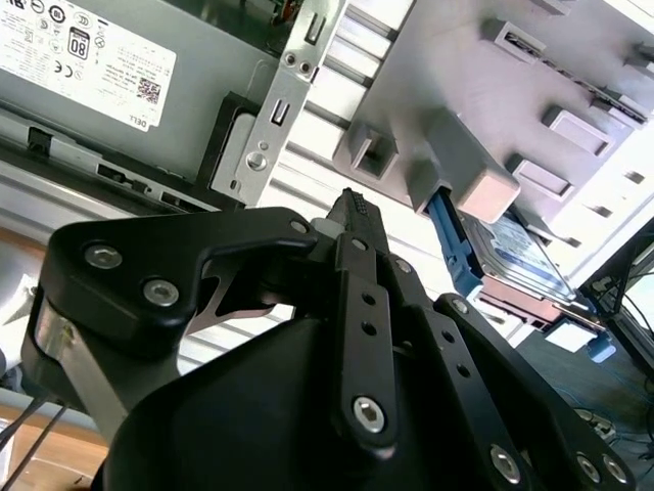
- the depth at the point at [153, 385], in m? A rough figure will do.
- 0.07 meters
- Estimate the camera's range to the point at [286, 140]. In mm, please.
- 189 millimeters
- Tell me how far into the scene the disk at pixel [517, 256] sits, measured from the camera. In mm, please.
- 287 millimeters
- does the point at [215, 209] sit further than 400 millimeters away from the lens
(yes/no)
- No
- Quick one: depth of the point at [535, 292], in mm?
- 254 millimeters
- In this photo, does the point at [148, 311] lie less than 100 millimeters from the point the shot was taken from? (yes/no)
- Yes
